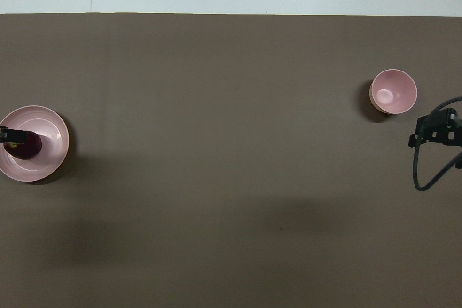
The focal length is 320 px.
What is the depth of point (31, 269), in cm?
81.8
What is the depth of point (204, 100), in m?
0.89
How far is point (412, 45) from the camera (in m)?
0.92
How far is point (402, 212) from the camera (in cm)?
85.8
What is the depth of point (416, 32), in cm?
93.1
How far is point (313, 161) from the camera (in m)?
0.88
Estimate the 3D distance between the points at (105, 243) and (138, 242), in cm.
8.7
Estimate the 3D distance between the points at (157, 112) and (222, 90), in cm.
19.0
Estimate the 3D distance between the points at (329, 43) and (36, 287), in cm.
101.6
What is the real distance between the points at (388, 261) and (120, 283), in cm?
70.0
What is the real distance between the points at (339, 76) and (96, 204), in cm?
75.1
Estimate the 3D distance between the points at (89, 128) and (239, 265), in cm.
54.2
